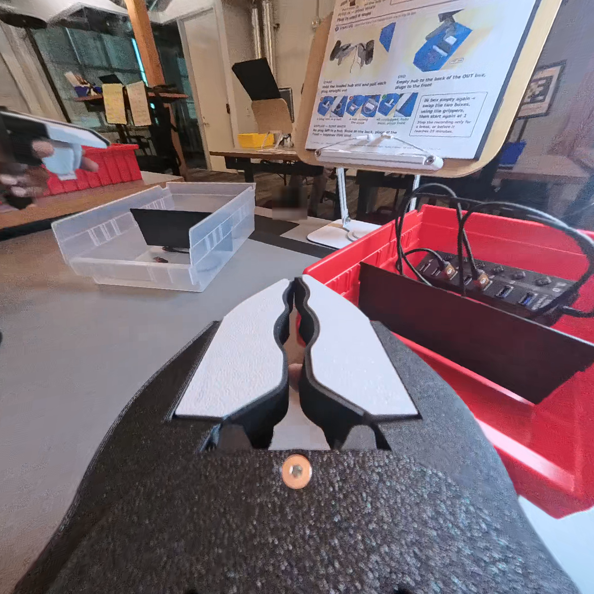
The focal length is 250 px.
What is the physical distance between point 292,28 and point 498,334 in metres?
5.66

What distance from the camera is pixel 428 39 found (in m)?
0.35

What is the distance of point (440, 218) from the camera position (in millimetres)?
370

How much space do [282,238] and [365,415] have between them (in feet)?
1.67

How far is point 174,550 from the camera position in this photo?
0.132ft

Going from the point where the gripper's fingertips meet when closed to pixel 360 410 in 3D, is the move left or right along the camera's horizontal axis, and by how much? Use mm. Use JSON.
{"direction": "right", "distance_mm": 17}

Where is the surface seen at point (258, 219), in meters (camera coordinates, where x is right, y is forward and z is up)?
(-0.100, 0.652, 0.202)

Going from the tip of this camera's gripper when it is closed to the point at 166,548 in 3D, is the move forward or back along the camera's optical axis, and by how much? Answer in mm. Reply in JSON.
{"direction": "back", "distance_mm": 104}

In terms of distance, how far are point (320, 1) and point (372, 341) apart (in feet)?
18.10

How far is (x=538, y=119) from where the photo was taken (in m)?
1.92

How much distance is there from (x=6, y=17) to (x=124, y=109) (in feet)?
6.34

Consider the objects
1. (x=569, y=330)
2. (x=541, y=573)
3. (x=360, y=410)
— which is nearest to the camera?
(x=541, y=573)

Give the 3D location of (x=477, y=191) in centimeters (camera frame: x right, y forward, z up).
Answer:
(93.3, 128.6, 54.5)

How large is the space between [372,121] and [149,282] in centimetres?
43.3

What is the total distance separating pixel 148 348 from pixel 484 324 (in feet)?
1.13

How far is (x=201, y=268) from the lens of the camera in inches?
14.31

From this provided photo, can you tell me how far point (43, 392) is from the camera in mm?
243

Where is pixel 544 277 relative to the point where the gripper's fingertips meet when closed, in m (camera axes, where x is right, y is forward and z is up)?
(0.260, 0.116, 0.012)

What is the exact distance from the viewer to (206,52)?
14.452 ft

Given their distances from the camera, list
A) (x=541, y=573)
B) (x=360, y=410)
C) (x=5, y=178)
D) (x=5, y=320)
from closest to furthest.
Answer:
1. (x=541, y=573)
2. (x=360, y=410)
3. (x=5, y=178)
4. (x=5, y=320)

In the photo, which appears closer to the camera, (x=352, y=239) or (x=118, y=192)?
(x=352, y=239)

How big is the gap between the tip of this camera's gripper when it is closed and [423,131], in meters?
0.38

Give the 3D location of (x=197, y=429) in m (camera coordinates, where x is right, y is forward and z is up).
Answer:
(-0.024, 0.061, -0.032)

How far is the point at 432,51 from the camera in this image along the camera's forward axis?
1.151ft

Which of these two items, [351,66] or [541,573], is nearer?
[541,573]

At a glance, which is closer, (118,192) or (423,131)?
(423,131)

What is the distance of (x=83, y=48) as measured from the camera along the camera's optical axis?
14.378 feet
